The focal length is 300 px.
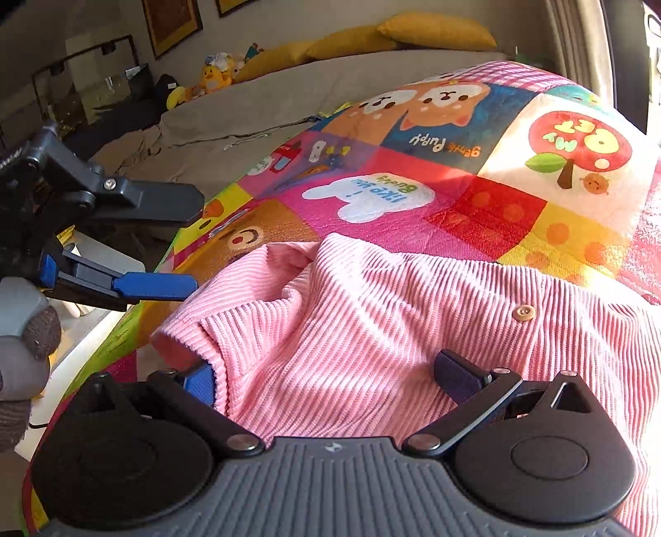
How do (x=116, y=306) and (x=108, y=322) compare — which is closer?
(x=116, y=306)

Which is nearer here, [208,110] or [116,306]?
[116,306]

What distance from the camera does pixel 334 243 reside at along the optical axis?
0.608 ft

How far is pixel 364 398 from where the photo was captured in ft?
0.42

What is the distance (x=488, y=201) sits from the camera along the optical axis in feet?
0.97

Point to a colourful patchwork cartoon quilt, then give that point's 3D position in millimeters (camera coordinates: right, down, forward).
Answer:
[475,165], at (174, -138, 326)

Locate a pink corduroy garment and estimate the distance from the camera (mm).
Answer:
(372, 314), 154 mm

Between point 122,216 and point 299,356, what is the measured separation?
0.10 meters

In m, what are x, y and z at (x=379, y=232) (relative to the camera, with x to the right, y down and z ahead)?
(0.047, -0.045, 0.302)

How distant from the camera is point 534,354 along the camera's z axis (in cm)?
12.3

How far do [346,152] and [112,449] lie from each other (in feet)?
1.79

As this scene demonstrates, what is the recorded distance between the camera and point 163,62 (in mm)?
1643

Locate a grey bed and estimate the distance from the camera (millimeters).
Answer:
(288, 99), 1241 millimeters

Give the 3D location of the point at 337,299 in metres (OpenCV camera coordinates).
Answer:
(0.003, 0.011, 0.154)

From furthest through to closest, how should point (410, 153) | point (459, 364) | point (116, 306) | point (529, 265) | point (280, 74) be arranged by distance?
point (280, 74) → point (410, 153) → point (529, 265) → point (116, 306) → point (459, 364)

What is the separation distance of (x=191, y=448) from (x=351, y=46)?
132.6 cm

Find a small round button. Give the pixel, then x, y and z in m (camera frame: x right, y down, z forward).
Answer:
[522, 312], at (0.101, 0.018, 0.139)

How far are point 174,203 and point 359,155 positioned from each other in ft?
1.44

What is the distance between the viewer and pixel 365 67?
39.35 inches

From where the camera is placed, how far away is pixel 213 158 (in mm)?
1131

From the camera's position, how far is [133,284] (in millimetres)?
181
